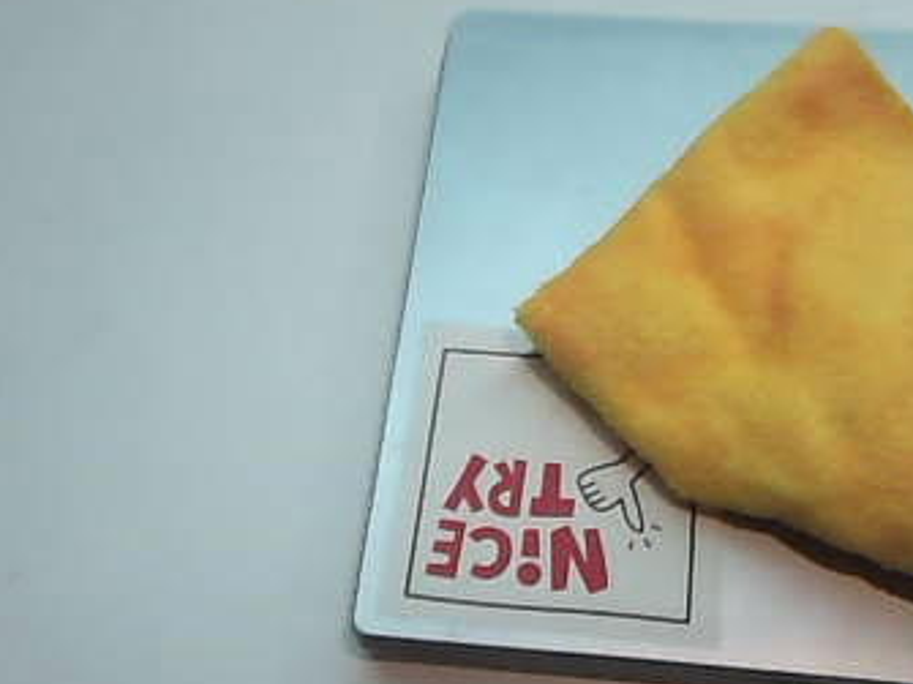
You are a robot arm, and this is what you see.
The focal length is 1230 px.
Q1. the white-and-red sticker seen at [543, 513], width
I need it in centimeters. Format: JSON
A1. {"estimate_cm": 7.1}

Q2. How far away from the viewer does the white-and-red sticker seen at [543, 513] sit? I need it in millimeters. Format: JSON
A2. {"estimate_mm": 343}

